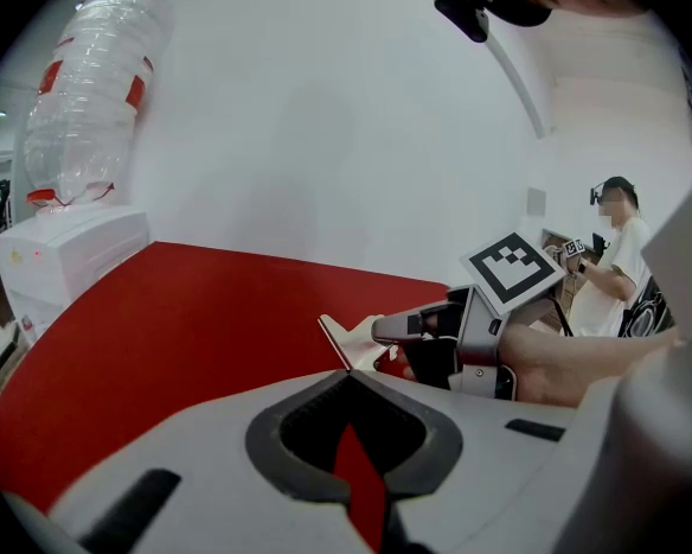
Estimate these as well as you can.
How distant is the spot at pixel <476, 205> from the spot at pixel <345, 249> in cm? 73.1
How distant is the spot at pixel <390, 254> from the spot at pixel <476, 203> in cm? 57.0
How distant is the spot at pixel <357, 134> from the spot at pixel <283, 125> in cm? 20.6
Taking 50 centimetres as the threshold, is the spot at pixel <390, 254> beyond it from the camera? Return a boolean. True
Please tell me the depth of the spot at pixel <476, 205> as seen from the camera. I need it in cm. 75.2
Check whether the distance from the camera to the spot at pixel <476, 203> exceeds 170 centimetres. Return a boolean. False
